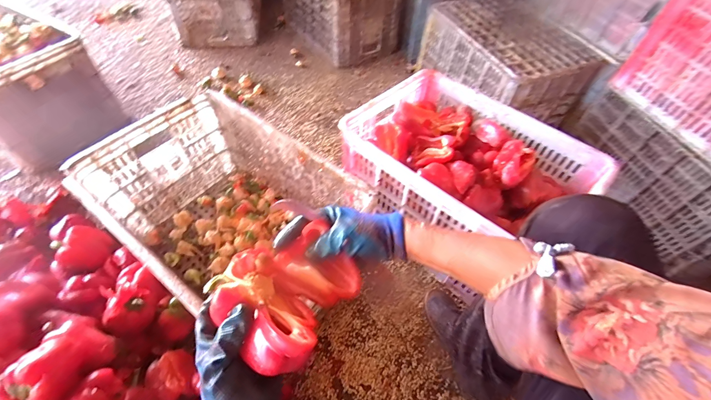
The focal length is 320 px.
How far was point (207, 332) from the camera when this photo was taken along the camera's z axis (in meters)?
0.35

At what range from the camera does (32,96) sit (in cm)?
88.5

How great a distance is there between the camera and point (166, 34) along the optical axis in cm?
141.3

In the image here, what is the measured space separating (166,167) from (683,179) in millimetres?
1249

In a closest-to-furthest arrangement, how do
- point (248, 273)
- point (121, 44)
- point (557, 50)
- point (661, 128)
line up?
point (248, 273)
point (661, 128)
point (557, 50)
point (121, 44)

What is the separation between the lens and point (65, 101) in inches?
36.81

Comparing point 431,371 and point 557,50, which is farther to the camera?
point 557,50

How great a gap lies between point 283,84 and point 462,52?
666 millimetres

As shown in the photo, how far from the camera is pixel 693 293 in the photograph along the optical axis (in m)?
0.23

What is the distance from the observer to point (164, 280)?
483mm

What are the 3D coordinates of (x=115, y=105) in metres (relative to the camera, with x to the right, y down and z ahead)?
(-0.783, -0.309, 1.037)

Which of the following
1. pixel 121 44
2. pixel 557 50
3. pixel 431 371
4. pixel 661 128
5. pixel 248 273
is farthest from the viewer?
pixel 121 44

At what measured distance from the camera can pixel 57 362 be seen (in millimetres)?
467

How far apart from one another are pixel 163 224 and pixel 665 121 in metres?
1.29

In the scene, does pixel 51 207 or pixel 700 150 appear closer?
pixel 700 150

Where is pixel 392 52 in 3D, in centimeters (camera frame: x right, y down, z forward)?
(17.2, -69.2, 148.9)

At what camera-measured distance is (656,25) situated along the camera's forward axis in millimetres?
750

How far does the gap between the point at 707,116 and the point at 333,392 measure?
991mm

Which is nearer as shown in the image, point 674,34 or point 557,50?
point 674,34

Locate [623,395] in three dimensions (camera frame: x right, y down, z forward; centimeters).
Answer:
(20.9, 15.3, 24.6)

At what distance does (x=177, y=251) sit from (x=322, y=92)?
793 millimetres

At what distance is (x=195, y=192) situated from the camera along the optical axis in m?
0.90

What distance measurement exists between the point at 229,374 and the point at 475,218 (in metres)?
0.46
